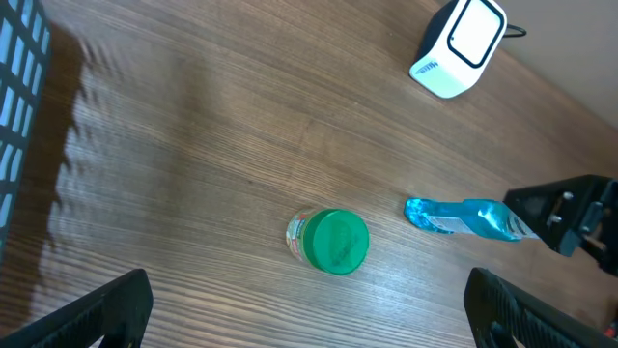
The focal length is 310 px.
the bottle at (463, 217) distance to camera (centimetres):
35
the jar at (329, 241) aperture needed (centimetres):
6
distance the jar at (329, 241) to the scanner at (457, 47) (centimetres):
32
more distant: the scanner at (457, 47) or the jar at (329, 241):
scanner
